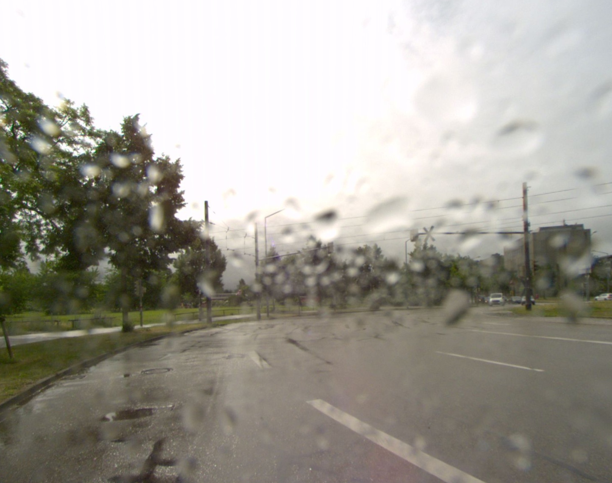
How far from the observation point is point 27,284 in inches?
2237

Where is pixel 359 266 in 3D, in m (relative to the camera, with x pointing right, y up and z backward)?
(7.15, -3.53, -52.15)

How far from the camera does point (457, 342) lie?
1206 cm

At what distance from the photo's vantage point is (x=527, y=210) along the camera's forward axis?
26776mm

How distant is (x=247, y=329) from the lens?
2159cm

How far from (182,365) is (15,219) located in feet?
21.3

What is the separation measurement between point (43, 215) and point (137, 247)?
4.70 m

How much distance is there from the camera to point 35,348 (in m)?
14.4

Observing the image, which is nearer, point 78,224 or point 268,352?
point 268,352

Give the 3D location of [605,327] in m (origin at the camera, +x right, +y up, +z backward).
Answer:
(10.96, -3.19, -14.09)

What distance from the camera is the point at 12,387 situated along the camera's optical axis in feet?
23.2

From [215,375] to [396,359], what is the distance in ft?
14.5

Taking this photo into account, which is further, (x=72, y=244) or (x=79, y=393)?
(x=72, y=244)

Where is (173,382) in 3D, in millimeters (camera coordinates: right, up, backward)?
(-2798, -2953, -7711)

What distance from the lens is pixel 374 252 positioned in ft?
174

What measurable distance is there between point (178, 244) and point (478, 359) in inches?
614

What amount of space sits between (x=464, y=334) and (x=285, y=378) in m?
9.17

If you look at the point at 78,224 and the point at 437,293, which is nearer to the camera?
the point at 78,224

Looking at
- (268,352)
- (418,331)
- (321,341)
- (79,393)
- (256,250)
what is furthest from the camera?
(256,250)

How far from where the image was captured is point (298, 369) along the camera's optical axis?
8.56 metres

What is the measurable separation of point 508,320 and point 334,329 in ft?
30.2

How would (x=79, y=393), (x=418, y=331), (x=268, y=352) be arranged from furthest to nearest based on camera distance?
1. (x=418, y=331)
2. (x=268, y=352)
3. (x=79, y=393)

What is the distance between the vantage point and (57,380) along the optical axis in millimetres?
7811
